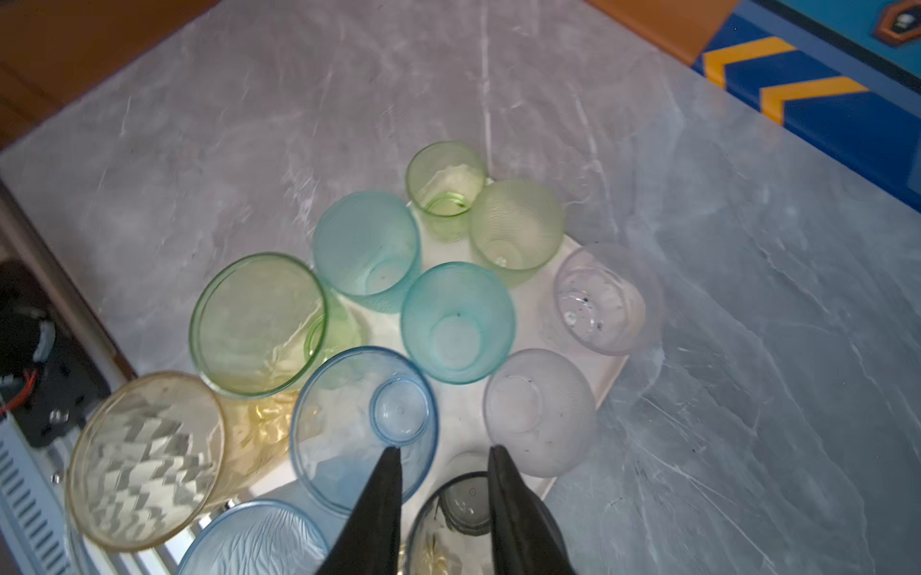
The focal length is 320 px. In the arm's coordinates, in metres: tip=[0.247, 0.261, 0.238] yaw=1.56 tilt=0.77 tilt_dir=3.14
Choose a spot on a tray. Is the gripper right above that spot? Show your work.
Tray: pixel (458, 400)
Spot straight below the gripper: (448, 408)
Error right in the picture: about 0.010 m
Error up in the picture: about 0.007 m
Picture right, in the arm's axes = (cos(yaw), sin(yaw)) = (cos(1.56), sin(1.56)) = (0.011, 1.000)
Picture up, in the arm's axes = (-sin(yaw), cos(yaw)) = (-1.000, 0.011)
Move = error right * picture right + error up * picture up = 0.010 * (0.011, 1.000) + 0.007 * (-1.000, 0.011) = (-0.007, 0.010) m
Goal = tip + move = (0.247, 0.261) + (-0.007, 0.010) = (0.240, 0.271) m
Length of the move = sqrt((-0.007)^2 + 0.010^2) = 0.012 m
Lined up (within 0.02 m)? 0.012 < 0.02, so yes
